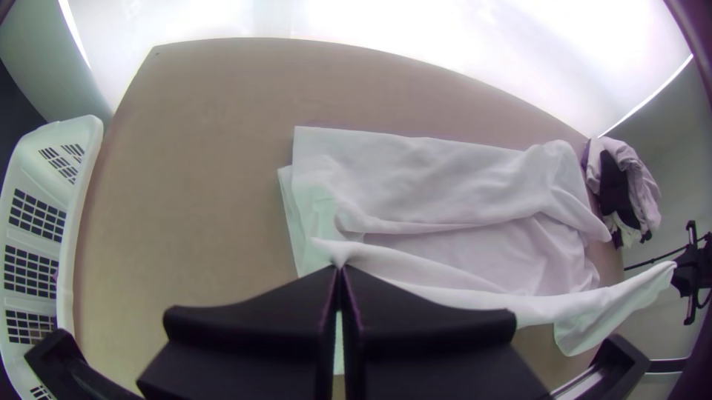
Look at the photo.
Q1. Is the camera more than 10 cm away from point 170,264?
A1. Yes

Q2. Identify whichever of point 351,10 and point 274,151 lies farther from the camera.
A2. point 351,10

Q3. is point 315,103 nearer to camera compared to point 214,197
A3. No

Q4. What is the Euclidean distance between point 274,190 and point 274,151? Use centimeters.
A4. 4.6

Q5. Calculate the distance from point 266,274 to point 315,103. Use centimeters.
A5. 21.0

